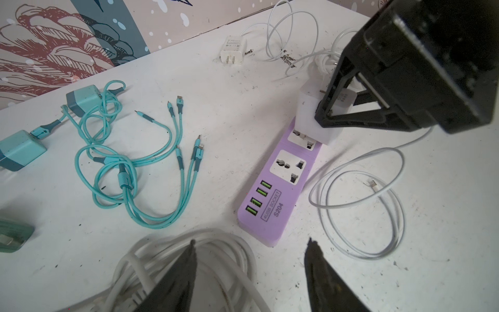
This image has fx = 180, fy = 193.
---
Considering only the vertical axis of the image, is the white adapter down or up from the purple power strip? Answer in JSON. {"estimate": "up"}
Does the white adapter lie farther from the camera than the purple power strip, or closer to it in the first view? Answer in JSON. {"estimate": "farther"}
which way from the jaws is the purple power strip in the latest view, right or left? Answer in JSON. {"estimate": "right"}
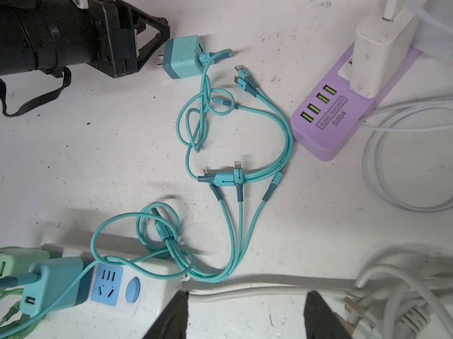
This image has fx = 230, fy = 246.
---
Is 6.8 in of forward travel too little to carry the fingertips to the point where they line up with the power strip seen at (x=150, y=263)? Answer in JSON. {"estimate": false}
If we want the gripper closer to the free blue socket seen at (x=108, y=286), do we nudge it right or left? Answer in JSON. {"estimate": "left"}
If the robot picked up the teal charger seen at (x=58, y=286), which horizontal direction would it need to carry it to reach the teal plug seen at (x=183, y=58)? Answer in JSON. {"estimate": "right"}
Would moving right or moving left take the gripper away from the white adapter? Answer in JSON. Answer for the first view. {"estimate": "right"}
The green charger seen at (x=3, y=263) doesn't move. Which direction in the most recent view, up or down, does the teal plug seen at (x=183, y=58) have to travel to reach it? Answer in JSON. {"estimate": "down"}
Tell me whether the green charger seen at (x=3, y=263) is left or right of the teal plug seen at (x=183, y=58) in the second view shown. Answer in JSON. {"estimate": "left"}
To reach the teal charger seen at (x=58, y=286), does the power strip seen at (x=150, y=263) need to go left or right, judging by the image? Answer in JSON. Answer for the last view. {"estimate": "left"}
